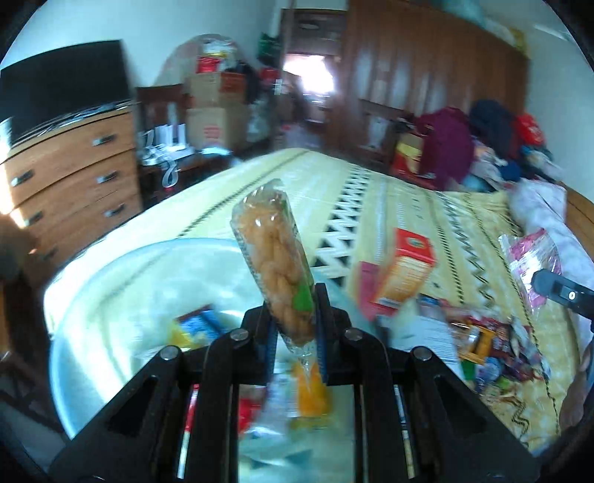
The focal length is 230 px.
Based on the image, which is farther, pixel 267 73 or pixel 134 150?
pixel 267 73

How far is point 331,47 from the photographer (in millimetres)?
1696

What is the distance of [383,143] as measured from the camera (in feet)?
5.923

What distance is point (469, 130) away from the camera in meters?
1.222

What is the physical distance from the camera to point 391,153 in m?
1.693

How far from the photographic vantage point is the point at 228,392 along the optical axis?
0.051 metres

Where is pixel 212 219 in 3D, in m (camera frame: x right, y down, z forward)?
(-0.211, -0.045, 0.568)

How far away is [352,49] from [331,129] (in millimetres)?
852

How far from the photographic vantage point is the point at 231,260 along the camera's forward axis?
0.339m

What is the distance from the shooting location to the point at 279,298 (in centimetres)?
8.6

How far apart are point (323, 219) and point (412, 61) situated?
191.9 centimetres

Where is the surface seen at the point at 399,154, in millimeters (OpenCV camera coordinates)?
(834, -648, 1574)

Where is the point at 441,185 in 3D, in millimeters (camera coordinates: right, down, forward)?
(1108, -380, 1418)

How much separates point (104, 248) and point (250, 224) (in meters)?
0.522

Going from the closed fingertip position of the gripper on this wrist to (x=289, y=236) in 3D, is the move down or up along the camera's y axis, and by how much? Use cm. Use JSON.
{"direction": "up", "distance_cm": 3.5}

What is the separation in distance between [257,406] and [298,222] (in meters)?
0.485

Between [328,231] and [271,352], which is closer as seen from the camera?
[271,352]

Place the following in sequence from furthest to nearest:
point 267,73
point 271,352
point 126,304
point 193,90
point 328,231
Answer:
point 267,73, point 193,90, point 328,231, point 126,304, point 271,352

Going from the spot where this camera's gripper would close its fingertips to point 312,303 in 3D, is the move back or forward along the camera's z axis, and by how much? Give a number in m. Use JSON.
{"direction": "back", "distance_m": 0.035}

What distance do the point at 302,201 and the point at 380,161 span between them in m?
1.460

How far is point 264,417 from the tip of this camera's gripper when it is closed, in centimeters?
19.7

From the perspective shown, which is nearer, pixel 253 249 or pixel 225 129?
pixel 253 249

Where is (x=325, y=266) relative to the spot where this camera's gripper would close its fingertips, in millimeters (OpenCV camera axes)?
(73, 31, 377)

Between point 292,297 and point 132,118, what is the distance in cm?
117.5

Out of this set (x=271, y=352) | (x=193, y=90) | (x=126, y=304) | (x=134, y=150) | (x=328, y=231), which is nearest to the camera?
(x=271, y=352)

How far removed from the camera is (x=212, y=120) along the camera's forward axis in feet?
4.460

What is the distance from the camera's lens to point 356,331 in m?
0.079
